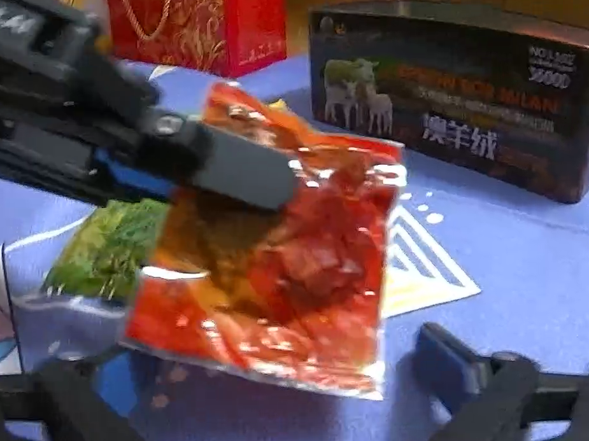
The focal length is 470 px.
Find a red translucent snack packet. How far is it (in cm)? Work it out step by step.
Position in the image: (278, 298)
Edges: (168, 214), (385, 265)
Span in pixels = sqrt((385 - 168)**2 + (265 - 214)**2) = 223 px
Actual span ~ 6.1 cm
Distance from the camera = focal length * actual span / span in pixels = 470 * 6.1 / 223 = 12.9 cm
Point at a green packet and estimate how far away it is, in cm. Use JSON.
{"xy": [101, 260], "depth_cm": 20.4}
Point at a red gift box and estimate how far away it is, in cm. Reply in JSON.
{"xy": [204, 4], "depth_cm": 44.8}
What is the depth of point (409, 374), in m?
0.149
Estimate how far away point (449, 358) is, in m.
0.108
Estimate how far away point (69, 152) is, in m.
0.157
